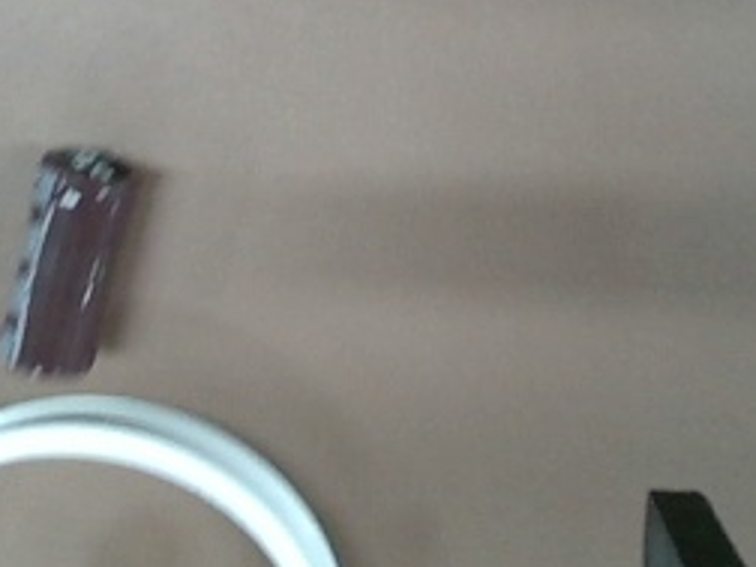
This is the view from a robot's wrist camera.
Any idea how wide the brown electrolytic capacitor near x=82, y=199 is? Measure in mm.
The brown electrolytic capacitor near x=82, y=199 is roughly 25 mm across.
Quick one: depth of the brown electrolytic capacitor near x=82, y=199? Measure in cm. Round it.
The camera is separated from the brown electrolytic capacitor near x=82, y=199 by 33 cm.
